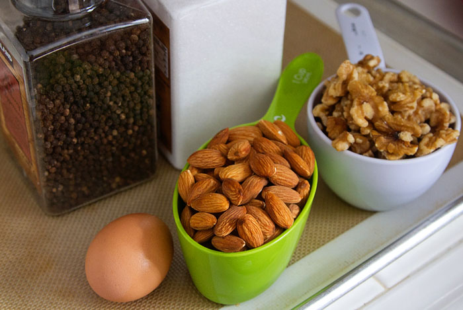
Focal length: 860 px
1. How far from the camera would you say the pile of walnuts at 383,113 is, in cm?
About 52.7 cm.
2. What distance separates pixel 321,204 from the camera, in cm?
About 56.7 cm.
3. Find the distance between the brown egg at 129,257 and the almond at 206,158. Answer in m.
About 0.074 m.
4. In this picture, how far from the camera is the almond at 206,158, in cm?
About 50.7 cm.
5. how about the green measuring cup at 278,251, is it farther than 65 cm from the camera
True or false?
False.
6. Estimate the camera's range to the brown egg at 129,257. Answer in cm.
About 48.3 cm.
